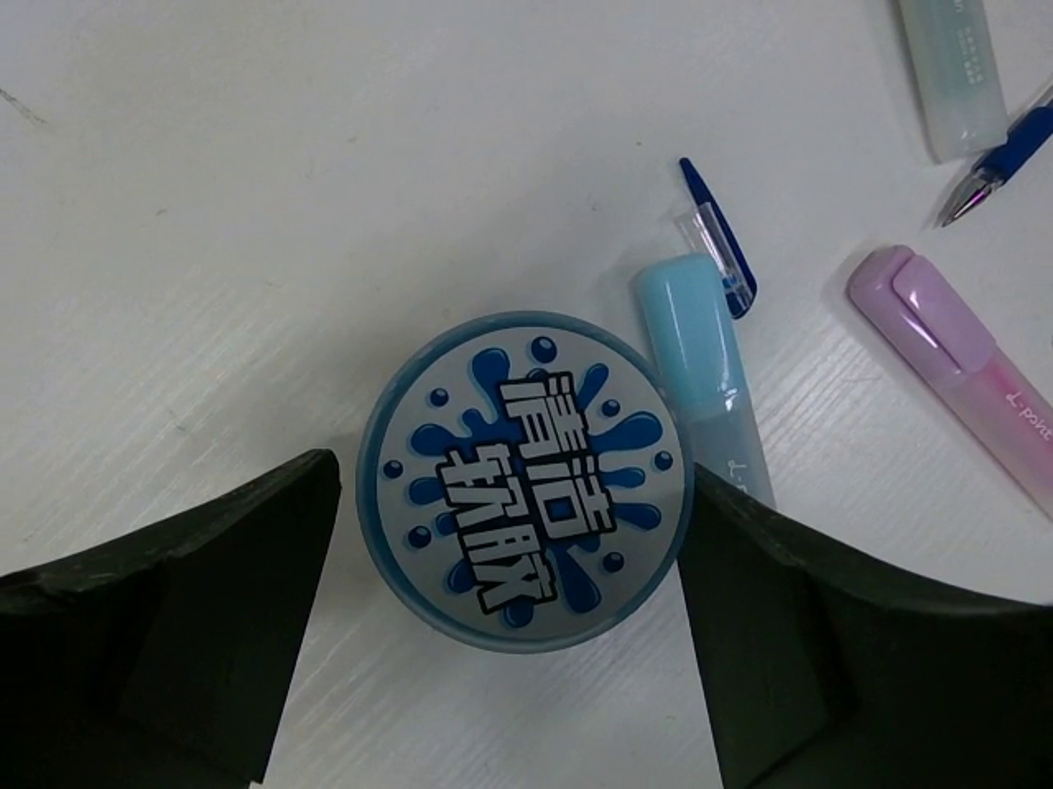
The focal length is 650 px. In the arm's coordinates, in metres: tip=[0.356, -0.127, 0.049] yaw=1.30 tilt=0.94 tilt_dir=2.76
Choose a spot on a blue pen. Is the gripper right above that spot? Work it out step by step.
Blue pen: pixel (981, 181)
Going straight down, the gripper lands at: (500, 472)
Offset right in the image ≈ 0.158 m
Offset up in the image ≈ 0.092 m
Image right, in the arm's axes = (cos(yaw), sin(yaw)) = (cos(1.30), sin(1.30)) = (0.267, 0.964)
Image up, in the arm's axes = (-sin(yaw), cos(yaw)) = (-0.964, 0.267)
Move = offset right * image right + offset up * image up = 0.158 * (0.267, 0.964) + 0.092 * (-0.964, 0.267) = (-0.047, 0.177) m
Goal = tip + move = (0.356, -0.127) + (-0.047, 0.177) = (0.309, 0.050) m
Length of the move = sqrt((-0.047)^2 + 0.177^2) = 0.183 m
Lined up (within 0.02 m)? 0.183 >= 0.02, so no
